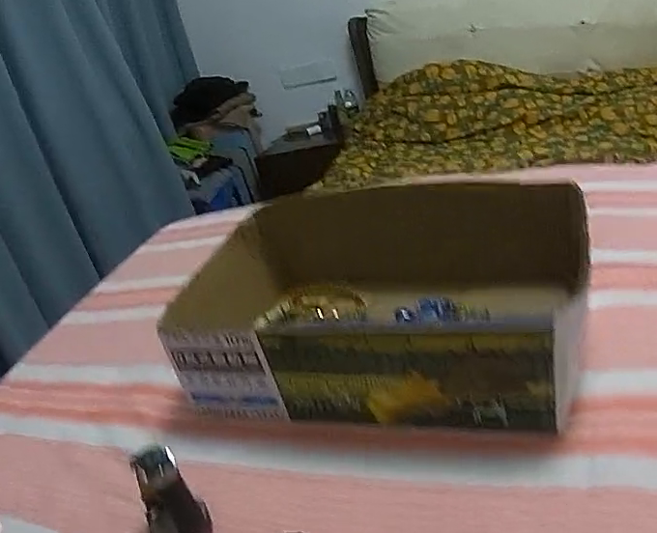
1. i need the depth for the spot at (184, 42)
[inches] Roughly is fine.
94 in
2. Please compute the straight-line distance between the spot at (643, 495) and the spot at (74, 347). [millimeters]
545 mm
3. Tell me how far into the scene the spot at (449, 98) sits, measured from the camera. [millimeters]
1893 mm
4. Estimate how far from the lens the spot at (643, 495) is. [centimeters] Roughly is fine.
25 cm
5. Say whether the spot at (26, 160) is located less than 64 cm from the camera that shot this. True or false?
false
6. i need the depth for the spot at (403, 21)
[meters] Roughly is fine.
2.05 m
